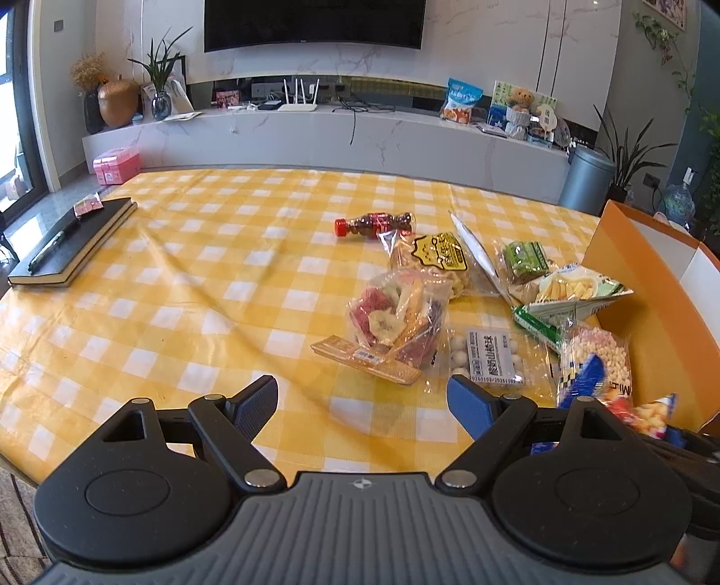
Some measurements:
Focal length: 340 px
width (the dried fruit bag at (398, 315)) (mm): 73
farthest of the small red-capped bottle at (373, 224) and the yellow checked cloth at (216, 289): small red-capped bottle
camera proximity the grey bin at (591, 173) vs the dried fruit bag at (398, 315): dried fruit bag
